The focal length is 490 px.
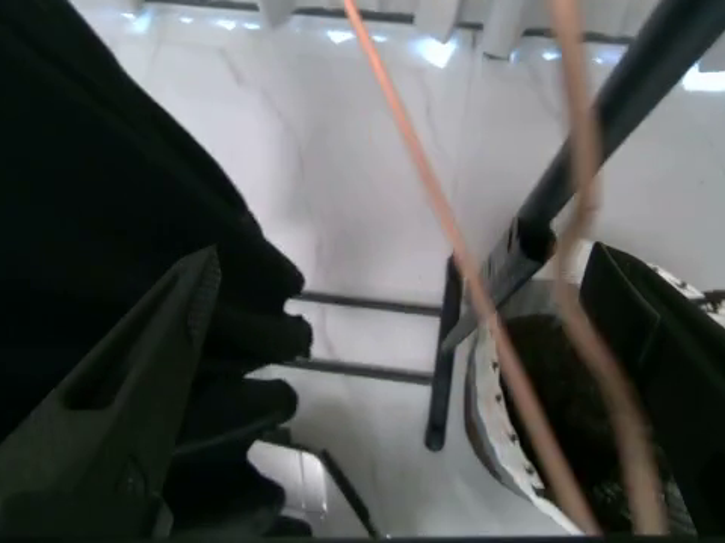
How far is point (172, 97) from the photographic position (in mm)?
1236

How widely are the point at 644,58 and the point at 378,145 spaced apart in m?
1.027

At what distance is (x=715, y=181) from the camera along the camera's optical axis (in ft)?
3.486

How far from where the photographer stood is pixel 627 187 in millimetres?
1074

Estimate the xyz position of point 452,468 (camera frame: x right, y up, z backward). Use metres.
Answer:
(0.180, -0.396, -0.974)

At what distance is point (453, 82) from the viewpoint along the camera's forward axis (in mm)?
1184

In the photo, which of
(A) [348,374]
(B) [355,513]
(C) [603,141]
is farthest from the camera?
(A) [348,374]

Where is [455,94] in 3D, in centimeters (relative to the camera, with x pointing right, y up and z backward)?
(22.4, 42.9, -117.5)

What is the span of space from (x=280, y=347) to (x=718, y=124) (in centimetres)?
112.5

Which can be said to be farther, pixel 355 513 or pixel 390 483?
pixel 390 483

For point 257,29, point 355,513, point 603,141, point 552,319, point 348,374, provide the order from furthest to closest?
point 257,29
point 348,374
point 552,319
point 355,513
point 603,141

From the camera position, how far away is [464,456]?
97.6cm

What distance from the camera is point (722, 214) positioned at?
1.046 metres

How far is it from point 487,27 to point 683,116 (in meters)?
0.495

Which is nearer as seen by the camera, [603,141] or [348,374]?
[603,141]

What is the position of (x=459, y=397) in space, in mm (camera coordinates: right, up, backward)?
(199, -259, -998)

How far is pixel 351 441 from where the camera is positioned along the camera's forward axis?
100.8cm

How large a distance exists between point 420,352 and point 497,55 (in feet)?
2.400

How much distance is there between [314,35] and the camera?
1.248 metres

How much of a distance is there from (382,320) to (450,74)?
629mm

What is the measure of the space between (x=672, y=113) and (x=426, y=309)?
0.732 metres

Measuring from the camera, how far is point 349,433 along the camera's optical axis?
1011 mm

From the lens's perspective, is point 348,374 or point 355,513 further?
point 348,374
